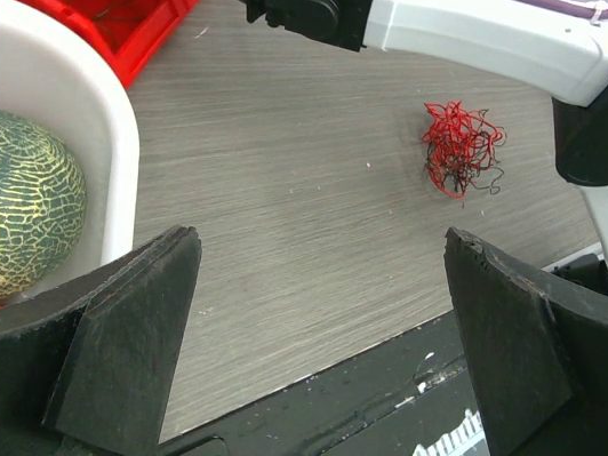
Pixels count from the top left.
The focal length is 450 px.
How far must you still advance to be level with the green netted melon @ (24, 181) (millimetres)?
78
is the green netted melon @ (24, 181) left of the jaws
Yes
